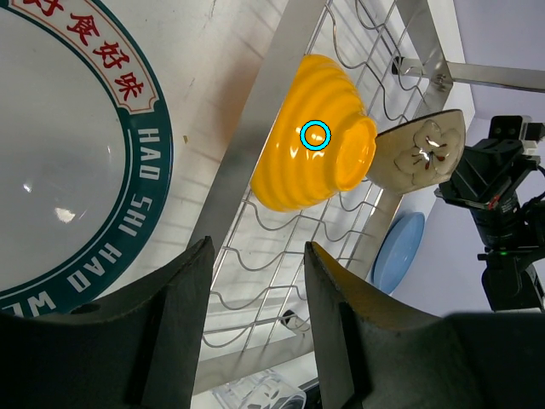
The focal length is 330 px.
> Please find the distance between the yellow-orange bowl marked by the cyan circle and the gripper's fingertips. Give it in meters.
0.108 m
